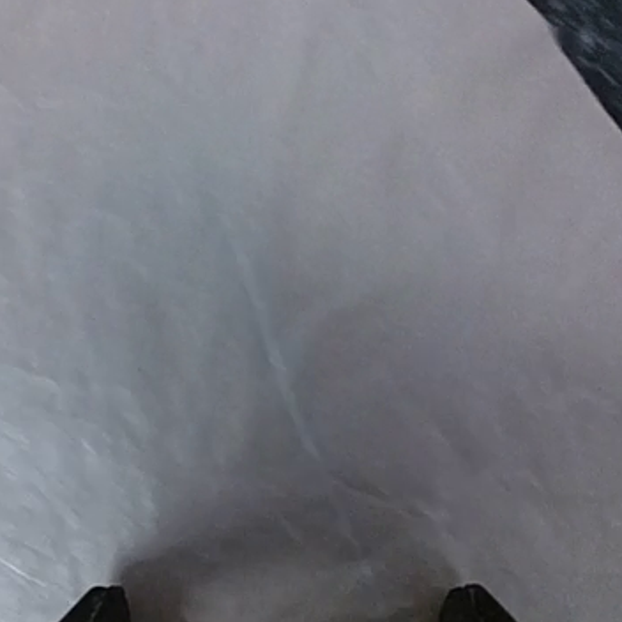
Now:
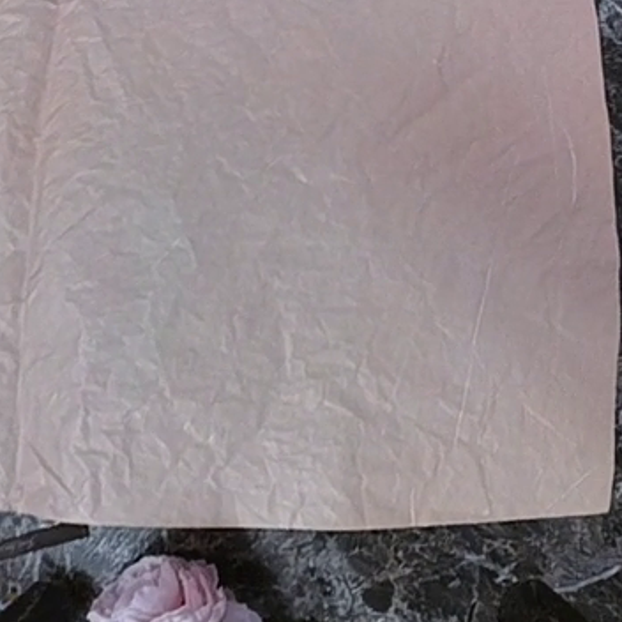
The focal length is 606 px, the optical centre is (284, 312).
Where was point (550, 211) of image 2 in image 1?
[580, 515]
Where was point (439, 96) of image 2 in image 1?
[186, 302]
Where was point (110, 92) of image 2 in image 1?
out of view
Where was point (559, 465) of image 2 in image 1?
out of view
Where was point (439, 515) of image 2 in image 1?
out of view
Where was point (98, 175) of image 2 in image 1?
out of view
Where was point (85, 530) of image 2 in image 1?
out of view
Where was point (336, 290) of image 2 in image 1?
out of view
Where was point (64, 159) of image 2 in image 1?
out of view
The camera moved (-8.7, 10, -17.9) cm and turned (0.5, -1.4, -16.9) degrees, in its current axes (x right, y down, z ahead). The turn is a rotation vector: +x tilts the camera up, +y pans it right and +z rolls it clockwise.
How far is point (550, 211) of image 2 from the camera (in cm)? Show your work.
Same point in image 1: (580, 515)
Lens distortion: too large to triangulate
Depth by eye: about 27.2 cm
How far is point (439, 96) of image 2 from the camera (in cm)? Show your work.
Same point in image 1: (186, 302)
Lens distortion: too large to triangulate
Depth by eye: about 27.5 cm
